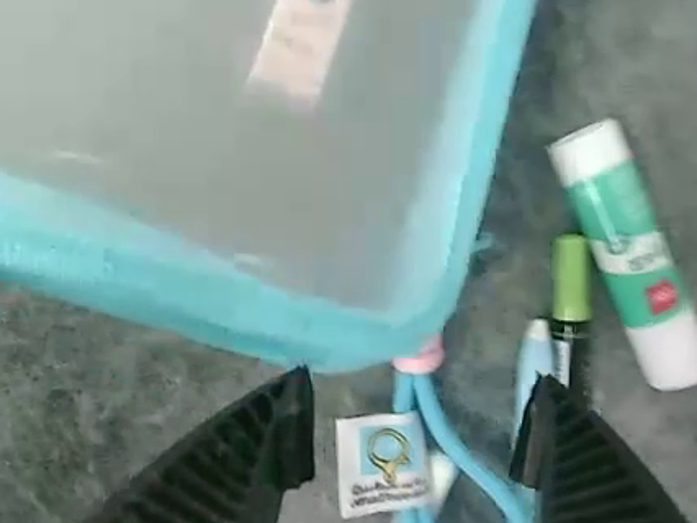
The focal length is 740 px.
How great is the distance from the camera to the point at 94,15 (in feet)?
0.55

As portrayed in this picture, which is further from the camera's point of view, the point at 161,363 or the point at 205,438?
the point at 161,363

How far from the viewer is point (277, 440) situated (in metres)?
0.12

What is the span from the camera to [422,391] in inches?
8.82

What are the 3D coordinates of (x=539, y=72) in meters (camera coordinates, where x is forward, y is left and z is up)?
(0.218, -0.057, 0.056)

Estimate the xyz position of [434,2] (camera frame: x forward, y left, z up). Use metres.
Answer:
(0.188, -0.022, 0.066)

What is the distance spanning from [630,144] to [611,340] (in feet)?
0.20

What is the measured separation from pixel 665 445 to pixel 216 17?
18.6 cm

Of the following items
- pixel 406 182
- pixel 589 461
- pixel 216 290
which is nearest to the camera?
pixel 589 461

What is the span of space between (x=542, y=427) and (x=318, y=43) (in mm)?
110

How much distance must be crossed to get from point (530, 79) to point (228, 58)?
93mm

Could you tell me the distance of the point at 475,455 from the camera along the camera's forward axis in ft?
0.77

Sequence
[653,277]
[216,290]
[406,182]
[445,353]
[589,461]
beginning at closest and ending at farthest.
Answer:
1. [589,461]
2. [216,290]
3. [406,182]
4. [653,277]
5. [445,353]

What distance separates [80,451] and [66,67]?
0.417 feet

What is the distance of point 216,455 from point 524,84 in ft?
0.51

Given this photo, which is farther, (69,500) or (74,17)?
(69,500)

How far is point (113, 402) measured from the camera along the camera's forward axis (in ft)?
0.77

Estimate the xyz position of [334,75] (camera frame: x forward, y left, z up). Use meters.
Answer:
(0.183, 0.003, 0.046)

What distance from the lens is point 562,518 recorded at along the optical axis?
0.306 feet

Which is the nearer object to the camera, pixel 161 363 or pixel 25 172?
pixel 25 172

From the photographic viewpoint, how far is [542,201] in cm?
22.3

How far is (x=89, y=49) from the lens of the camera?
168mm

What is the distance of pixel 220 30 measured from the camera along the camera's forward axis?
176 millimetres
